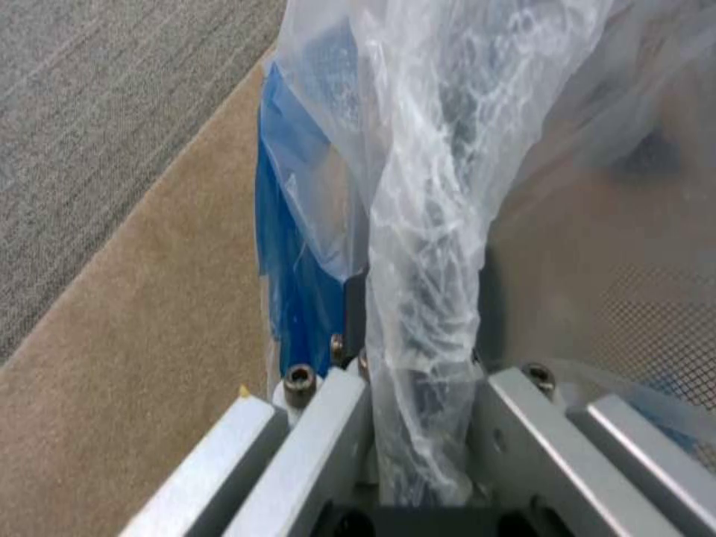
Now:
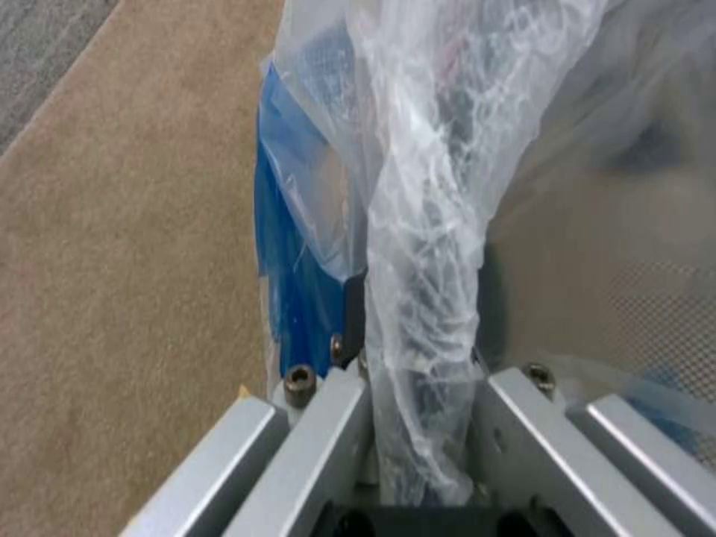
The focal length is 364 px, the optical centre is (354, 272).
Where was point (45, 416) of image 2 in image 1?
[184, 404]
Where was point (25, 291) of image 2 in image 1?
[179, 285]
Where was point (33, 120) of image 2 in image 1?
[199, 133]
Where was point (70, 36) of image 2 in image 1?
[233, 63]
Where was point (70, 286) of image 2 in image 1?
[214, 289]
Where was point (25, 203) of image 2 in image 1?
[186, 206]
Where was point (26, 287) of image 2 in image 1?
[180, 281]
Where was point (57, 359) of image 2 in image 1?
[198, 354]
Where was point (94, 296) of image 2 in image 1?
[233, 303]
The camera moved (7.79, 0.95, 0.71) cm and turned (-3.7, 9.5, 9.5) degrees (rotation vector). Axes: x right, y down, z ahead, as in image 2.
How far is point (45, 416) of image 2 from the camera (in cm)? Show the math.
In image 1: (184, 404)
Lens distortion: small, but non-square pixels can throw off triangulation
Depth by eye ≈ 35.1 cm
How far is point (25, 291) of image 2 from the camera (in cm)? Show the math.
In image 1: (179, 285)
Lens distortion: small
Corrected for the turn = (179, 285) rotated by (3.7, -9.5, -9.5) degrees = (102, 299)
Shift in x = 102 - 25 = 77 px
Pixels from centre = 102 - 354 = -252 px
Depth = (focal length · move right - pixels from centre · move ahead) / shift = (364 · 7.79 - (-252) · 0.71) / 77 = (2835.56 - (-178.92)) / 77 = 3014.48 / 77 = 39.1 cm
